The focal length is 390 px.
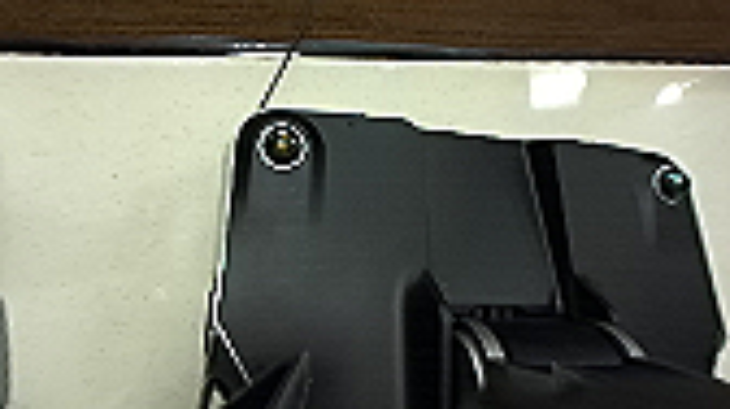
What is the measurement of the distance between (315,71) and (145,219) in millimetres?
404

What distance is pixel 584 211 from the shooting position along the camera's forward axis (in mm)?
529

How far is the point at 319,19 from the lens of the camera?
0.782 metres

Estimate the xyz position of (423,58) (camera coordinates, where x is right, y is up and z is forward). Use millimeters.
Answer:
(124, 308, 832)

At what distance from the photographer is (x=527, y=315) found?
500 millimetres

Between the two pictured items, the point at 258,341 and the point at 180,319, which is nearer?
the point at 258,341

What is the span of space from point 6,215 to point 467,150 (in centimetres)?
72.2

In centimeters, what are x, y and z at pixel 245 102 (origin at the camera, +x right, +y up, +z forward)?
(-22.0, 18.9, 72.5)

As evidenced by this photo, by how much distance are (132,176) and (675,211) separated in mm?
855

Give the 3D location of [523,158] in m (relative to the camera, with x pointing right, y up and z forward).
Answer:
(0.233, 0.067, 0.578)

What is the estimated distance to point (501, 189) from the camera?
0.551 meters

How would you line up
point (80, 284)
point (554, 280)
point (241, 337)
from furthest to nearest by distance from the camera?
point (80, 284), point (554, 280), point (241, 337)

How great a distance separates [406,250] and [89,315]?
0.536 metres

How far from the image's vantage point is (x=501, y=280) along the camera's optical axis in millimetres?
507

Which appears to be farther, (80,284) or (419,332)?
(80,284)

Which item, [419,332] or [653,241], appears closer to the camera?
[419,332]

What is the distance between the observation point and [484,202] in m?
0.537

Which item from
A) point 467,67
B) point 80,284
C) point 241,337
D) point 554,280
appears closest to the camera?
point 241,337

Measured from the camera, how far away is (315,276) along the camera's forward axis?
16.74 inches

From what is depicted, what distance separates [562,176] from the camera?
534mm

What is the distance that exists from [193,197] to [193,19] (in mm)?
332

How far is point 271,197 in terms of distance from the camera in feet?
1.429

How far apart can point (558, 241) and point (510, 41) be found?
0.569 meters
